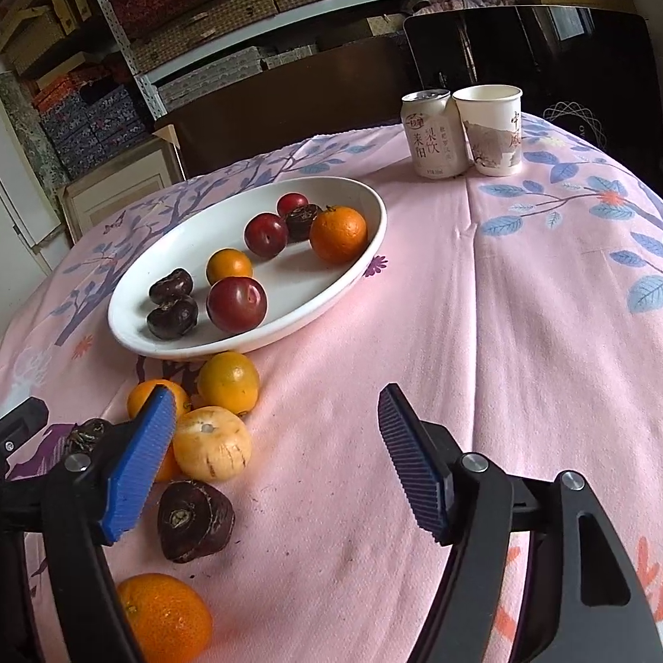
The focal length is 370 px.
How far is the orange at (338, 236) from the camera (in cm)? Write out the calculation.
True size ≈ 4.3 cm
Endpoints: (338, 207), (338, 263)
Apparent size = 263 - 207 = 56 px
Distance from the camera = focal length × true size / apparent size = 370 × 4.3 / 56 = 28.4 cm
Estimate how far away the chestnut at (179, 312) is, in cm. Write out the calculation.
True size ≈ 4.3 cm
Endpoints: (152, 333), (196, 301)
Apparent size = √((196 - 152)² + (333 - 301)²) = 54 px
Distance from the camera = focal length × true size / apparent size = 370 × 4.3 / 54 = 29.5 cm
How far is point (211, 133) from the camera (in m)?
1.186
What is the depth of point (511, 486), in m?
0.061
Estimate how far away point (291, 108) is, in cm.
108.8
